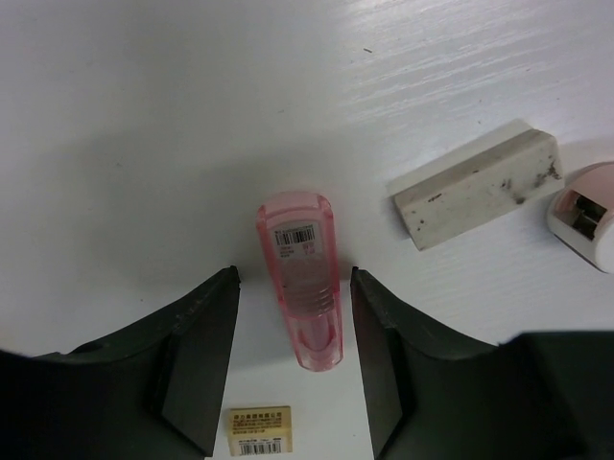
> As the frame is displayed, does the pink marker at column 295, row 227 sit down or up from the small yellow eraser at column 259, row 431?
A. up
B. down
A. up
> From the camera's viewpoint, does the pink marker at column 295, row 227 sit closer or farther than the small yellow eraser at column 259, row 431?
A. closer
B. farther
A. closer
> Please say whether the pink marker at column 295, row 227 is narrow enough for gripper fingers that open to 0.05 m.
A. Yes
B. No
A. Yes
